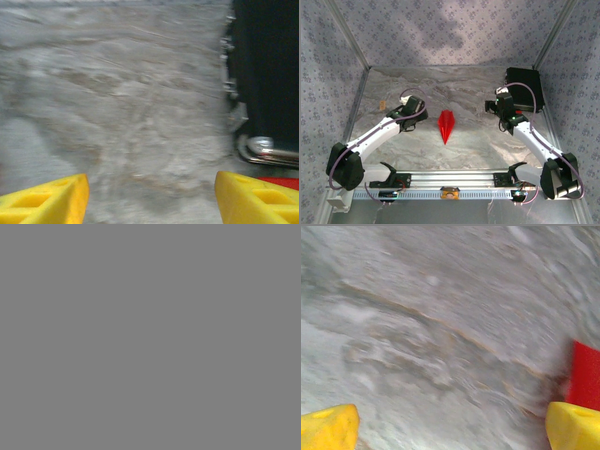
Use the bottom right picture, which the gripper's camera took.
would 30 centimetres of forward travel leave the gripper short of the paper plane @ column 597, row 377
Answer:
No.
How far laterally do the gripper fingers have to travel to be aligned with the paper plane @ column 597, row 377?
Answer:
14.8 centimetres right.
